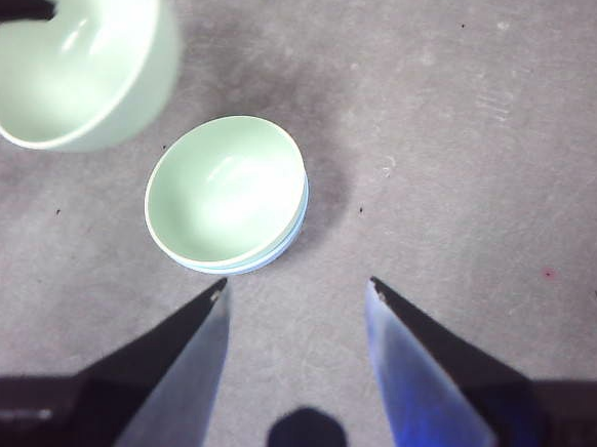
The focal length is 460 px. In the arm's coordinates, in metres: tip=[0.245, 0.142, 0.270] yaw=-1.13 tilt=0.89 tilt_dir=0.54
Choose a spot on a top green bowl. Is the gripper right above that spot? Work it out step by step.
Top green bowl: pixel (76, 81)
Where the gripper would land: (332, 397)
Gap right in the picture ≈ -0.192 m
Gap up in the picture ≈ 0.216 m
Picture right, in the arm's axes = (cos(yaw), sin(yaw)) = (cos(-1.13), sin(-1.13)) = (0.427, -0.904)
Picture up, in the arm's axes = (-sin(yaw), cos(yaw)) = (0.904, 0.427)
Move = gap right × picture right + gap up × picture up = -0.192 × (0.427, -0.904) + 0.216 × (0.904, 0.427) = (0.113, 0.266) m
Target = tip + move = (0.245, 0.142) + (0.113, 0.266) = (0.358, 0.408) m
Distance to move = √(0.113² + 0.266²) = 0.289 m
Lined up (within 0.02 m)? 0.289 ≥ 0.02, so no
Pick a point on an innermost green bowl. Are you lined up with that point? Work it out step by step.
Innermost green bowl: pixel (224, 194)
Where the gripper would land: (332, 397)
Gap right in the picture ≈ -0.098 m
Gap up in the picture ≈ 0.176 m
Picture right, in the arm's axes = (cos(yaw), sin(yaw)) = (cos(-1.13), sin(-1.13)) = (0.427, -0.904)
Picture up, in the arm's axes = (-sin(yaw), cos(yaw)) = (0.904, 0.427)
Move = gap right × picture right + gap up × picture up = -0.098 × (0.427, -0.904) + 0.176 × (0.904, 0.427) = (0.117, 0.164) m
Target = tip + move = (0.245, 0.142) + (0.117, 0.164) = (0.362, 0.306) m
Distance to move = √(0.117² + 0.164²) = 0.201 m
Lined up (within 0.02 m)? 0.201 ≥ 0.02, so no
